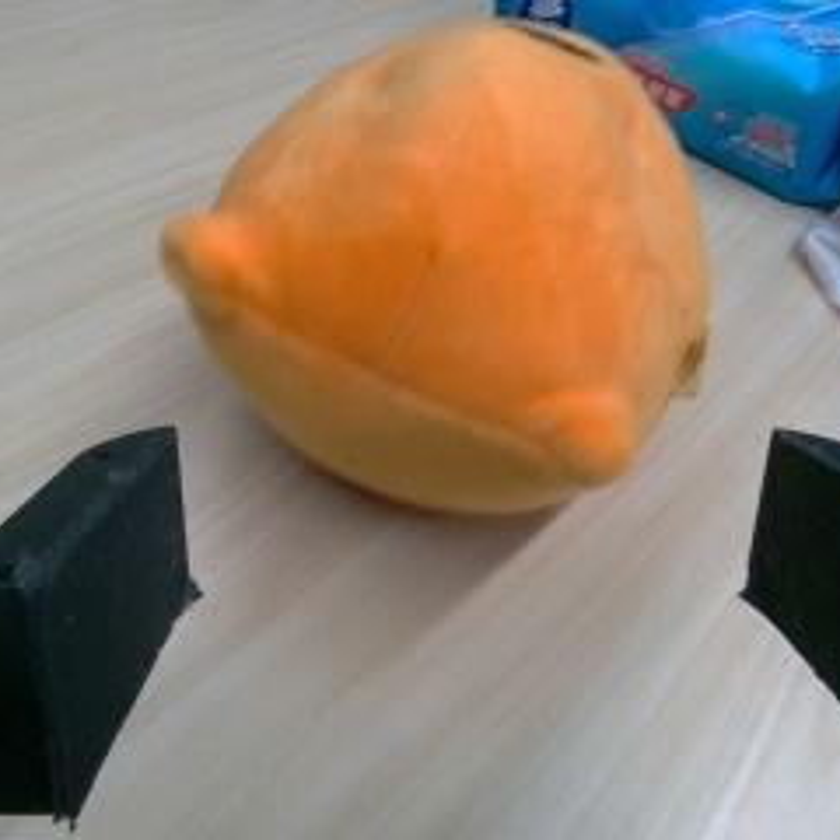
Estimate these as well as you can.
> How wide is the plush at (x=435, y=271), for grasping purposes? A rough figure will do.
Width-wise, the plush at (x=435, y=271) comes in at 119 mm.
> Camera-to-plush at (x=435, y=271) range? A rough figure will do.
In this image, the depth of the plush at (x=435, y=271) is roughly 150 mm.
